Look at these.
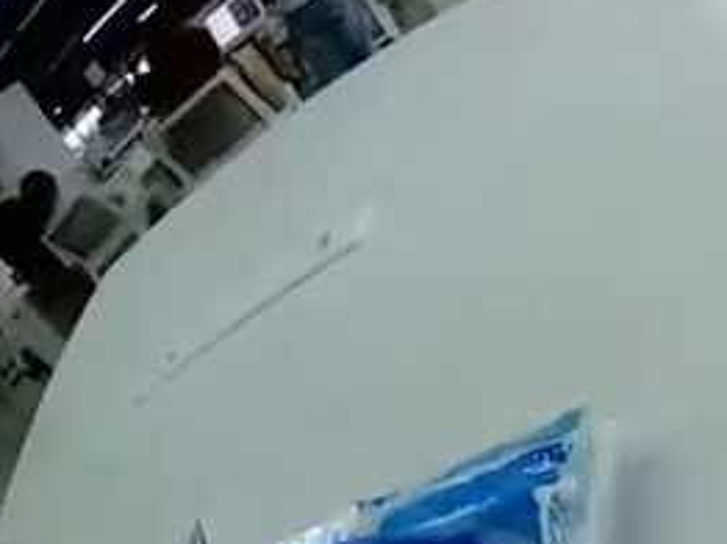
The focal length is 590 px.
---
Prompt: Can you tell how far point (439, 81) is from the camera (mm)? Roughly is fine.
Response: 630 mm.

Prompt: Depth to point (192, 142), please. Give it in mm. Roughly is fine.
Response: 2142 mm.

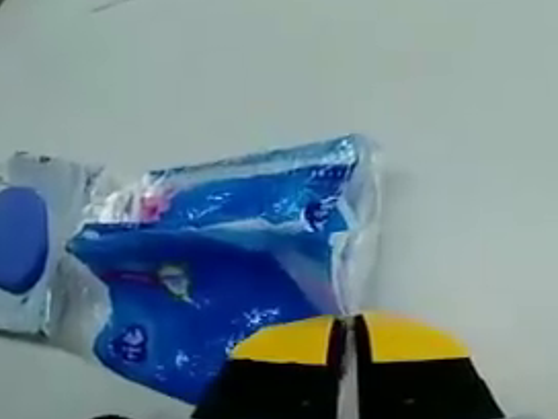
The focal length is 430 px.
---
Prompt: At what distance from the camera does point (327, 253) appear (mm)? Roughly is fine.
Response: 136 mm.

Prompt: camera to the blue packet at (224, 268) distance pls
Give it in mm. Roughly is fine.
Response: 156 mm.

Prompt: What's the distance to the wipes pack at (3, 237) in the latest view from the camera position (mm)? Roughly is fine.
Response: 229 mm.

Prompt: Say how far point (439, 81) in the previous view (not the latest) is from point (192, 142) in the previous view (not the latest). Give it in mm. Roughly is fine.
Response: 1708 mm.

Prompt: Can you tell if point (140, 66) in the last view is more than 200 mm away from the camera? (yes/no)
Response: Yes.

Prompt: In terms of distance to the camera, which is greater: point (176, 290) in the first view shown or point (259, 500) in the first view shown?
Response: Point (176, 290) in the first view shown.

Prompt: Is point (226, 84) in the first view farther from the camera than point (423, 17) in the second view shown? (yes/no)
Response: Yes.

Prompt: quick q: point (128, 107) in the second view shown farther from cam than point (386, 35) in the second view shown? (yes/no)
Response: Yes.

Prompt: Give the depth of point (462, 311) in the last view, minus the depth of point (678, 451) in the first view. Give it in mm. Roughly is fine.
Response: -24 mm.

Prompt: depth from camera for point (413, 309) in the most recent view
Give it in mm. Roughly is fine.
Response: 158 mm.

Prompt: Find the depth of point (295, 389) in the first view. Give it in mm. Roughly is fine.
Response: 363 mm.

